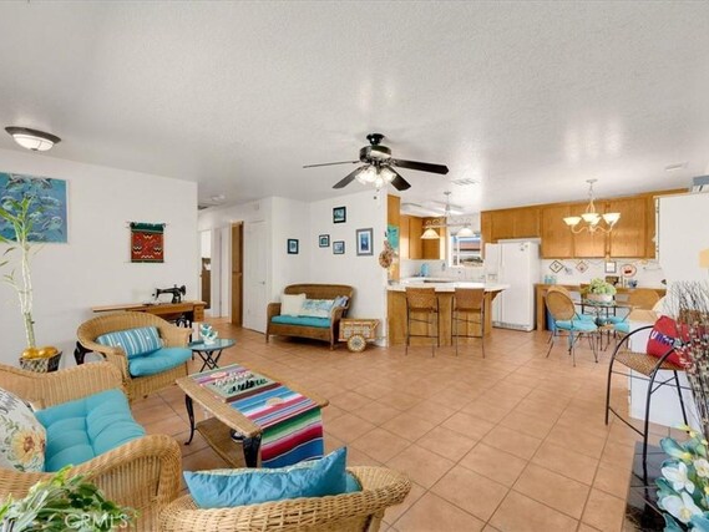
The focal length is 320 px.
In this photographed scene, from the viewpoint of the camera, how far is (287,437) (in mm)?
1800

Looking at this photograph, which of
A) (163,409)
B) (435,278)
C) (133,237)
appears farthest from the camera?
(435,278)

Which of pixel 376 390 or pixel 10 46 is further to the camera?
pixel 376 390

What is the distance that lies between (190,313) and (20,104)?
265 centimetres

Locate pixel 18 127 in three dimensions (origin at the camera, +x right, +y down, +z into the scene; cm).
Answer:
(-286, -118, 292)

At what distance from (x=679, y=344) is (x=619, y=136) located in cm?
268

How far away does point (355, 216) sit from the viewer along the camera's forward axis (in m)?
5.51

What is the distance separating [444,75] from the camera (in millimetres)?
2000

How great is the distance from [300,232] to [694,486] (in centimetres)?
594

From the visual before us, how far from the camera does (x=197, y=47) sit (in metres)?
1.83

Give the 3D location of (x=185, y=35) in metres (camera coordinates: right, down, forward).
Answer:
(-0.88, -1.20, 1.74)

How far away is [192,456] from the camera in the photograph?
7.39 ft

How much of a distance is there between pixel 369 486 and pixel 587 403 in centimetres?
283

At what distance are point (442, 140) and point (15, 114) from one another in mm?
3523

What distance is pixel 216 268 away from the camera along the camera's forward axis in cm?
771

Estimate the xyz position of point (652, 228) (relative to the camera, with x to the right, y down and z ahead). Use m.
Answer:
(4.70, -0.59, 4.86)

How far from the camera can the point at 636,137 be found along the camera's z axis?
113 inches

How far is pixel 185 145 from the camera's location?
3325 mm

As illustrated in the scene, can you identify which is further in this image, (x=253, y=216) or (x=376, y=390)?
(x=253, y=216)

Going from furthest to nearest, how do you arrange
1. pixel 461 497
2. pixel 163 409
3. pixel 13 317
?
pixel 13 317 > pixel 163 409 > pixel 461 497

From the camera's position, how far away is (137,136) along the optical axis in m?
3.13

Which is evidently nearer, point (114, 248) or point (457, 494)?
point (457, 494)

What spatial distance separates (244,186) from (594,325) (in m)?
5.36
